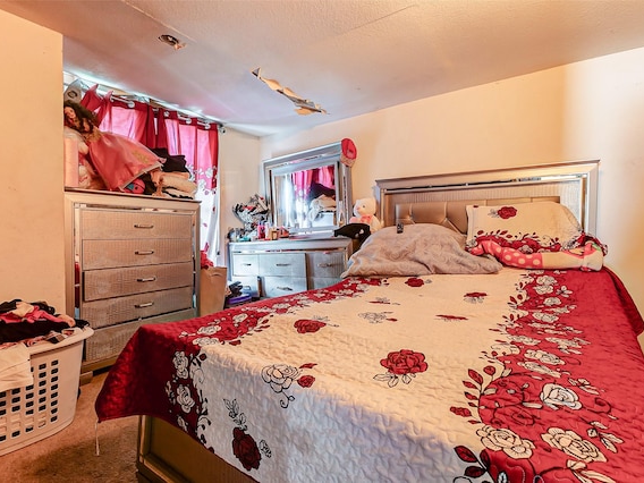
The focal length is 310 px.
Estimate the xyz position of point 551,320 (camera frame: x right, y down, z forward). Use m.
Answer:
(0.81, 0.28, 1.07)

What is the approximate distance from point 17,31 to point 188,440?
7.75ft

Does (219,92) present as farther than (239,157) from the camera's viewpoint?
No

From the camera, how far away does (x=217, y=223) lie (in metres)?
3.57

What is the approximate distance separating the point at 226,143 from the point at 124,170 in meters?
1.56

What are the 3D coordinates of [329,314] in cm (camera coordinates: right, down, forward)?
(3, 27, 116)

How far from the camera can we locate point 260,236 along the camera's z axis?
357 centimetres

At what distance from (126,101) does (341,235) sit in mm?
2185

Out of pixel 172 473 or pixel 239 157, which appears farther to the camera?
pixel 239 157

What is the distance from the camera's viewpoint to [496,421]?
0.49 meters

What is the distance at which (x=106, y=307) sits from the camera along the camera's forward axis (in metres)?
2.13

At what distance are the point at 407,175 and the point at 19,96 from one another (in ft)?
8.83

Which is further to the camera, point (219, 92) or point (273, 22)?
point (219, 92)

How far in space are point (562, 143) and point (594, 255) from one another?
3.22ft

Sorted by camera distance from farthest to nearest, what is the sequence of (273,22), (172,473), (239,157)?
(239,157)
(273,22)
(172,473)

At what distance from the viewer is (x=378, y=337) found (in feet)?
2.96

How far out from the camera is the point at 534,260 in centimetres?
172

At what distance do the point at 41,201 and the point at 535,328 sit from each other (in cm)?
255

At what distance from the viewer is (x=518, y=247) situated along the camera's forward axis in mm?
1881

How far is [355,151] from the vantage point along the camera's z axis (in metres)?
3.13

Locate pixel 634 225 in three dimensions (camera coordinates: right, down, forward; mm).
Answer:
(2024, -107, 1954)

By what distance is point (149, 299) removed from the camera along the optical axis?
2370mm

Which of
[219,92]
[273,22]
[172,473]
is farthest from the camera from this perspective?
[219,92]
